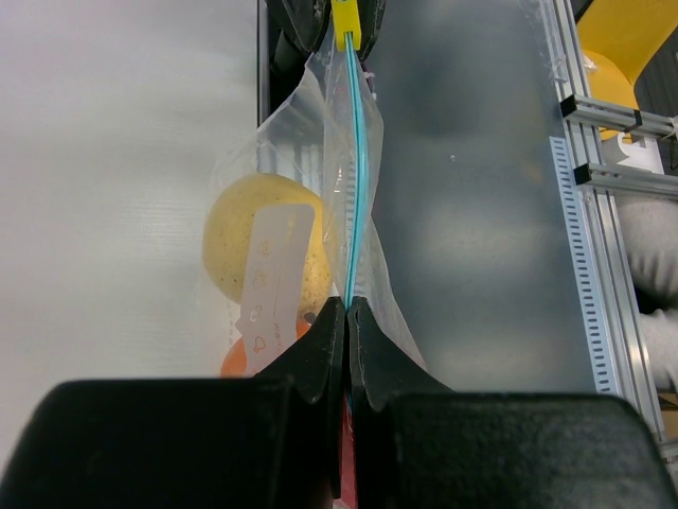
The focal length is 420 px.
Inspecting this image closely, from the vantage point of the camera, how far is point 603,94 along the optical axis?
1247mm

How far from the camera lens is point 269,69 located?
1.643 feet

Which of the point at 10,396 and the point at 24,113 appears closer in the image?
the point at 10,396

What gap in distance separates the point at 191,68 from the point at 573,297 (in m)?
0.590

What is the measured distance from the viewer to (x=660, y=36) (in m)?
1.233

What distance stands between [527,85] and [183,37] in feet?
1.730

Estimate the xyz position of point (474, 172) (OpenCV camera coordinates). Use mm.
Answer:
(184, -118, 586)

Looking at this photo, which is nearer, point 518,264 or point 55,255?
point 55,255

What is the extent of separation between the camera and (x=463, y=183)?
574 millimetres

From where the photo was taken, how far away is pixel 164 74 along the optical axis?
45.4cm

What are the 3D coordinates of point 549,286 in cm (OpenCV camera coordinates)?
(29.1, 4.5, 58.5)

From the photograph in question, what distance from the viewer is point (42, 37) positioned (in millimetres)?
414

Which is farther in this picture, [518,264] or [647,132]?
[647,132]

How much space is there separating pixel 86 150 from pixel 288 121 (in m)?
0.205

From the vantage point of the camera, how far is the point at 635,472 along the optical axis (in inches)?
1.16

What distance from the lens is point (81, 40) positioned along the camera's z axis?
0.428 m

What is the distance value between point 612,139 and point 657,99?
126.7cm

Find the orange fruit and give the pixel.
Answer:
(238, 357)
